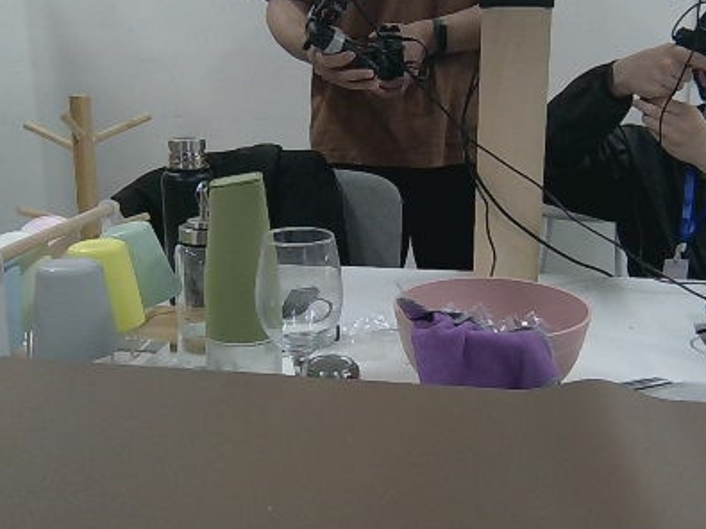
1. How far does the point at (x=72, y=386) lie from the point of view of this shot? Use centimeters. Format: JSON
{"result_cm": 62.8}
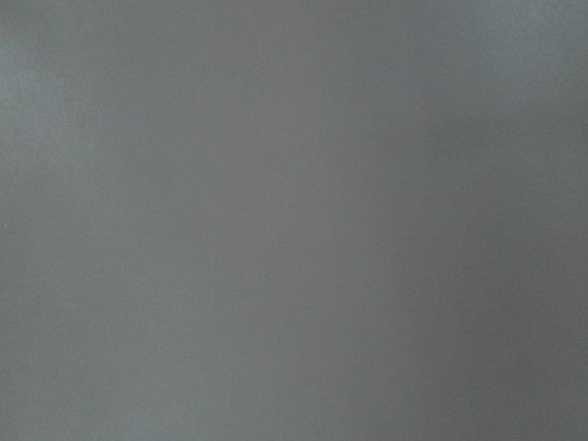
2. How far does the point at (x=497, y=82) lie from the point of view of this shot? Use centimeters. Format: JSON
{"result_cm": 40.5}
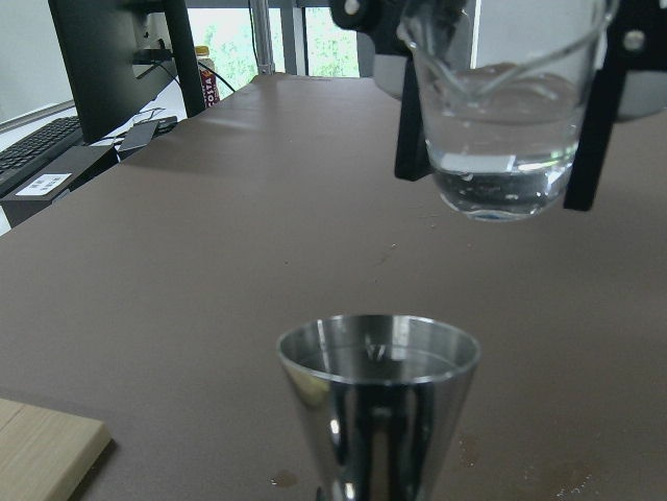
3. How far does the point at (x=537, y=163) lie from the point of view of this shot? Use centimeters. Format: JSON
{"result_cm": 12.2}
